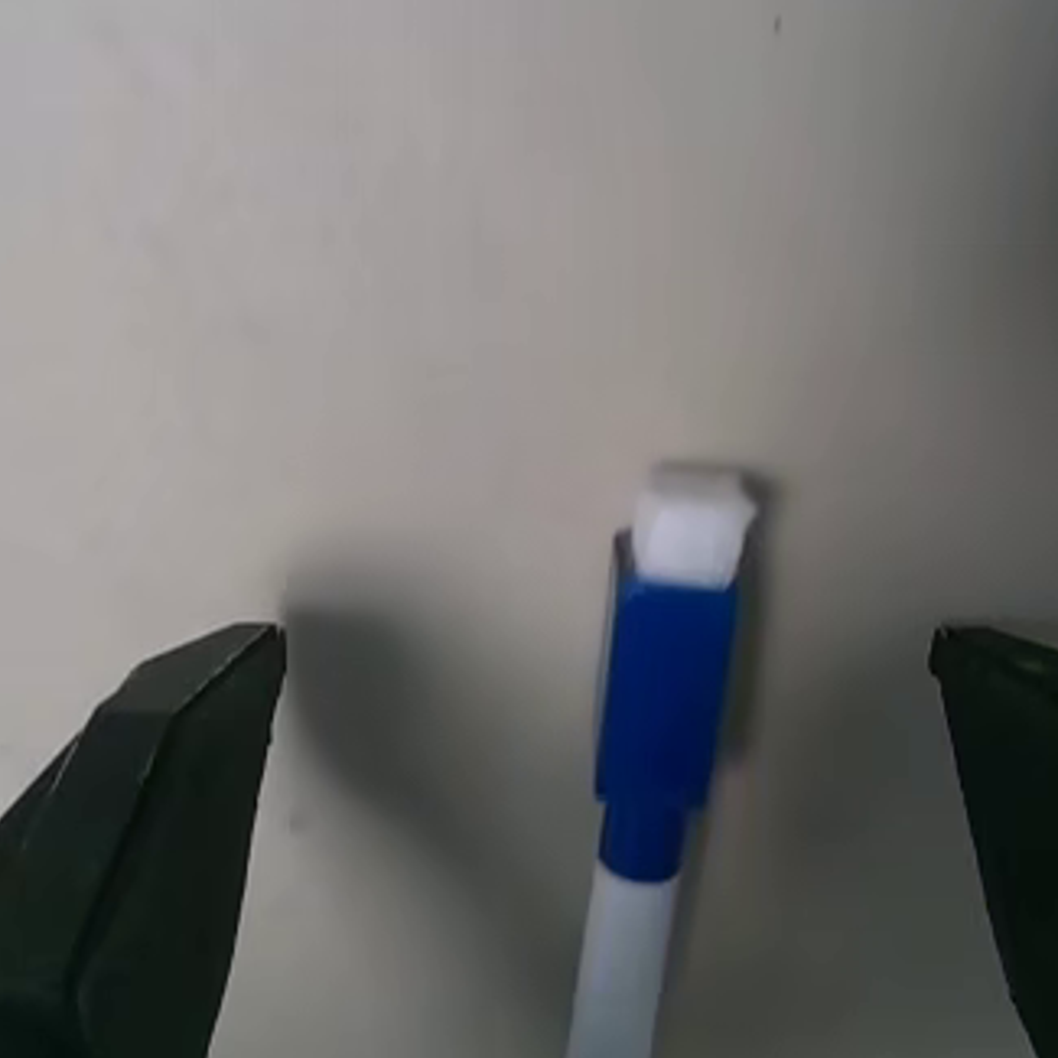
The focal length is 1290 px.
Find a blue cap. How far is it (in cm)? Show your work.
Position in the image: (672, 633)
Edges: (603, 705), (720, 717)
Size in the image = √((720 − 603)² + (717 − 705)²) = 118 px
Actual size ≈ 1.1 cm
Distance from the camera = focal length × actual size / size in the image = 1290 × 1.1 / 118 = 12.0 cm
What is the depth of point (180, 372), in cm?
12.0
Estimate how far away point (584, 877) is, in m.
0.138
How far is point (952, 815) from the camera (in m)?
0.133
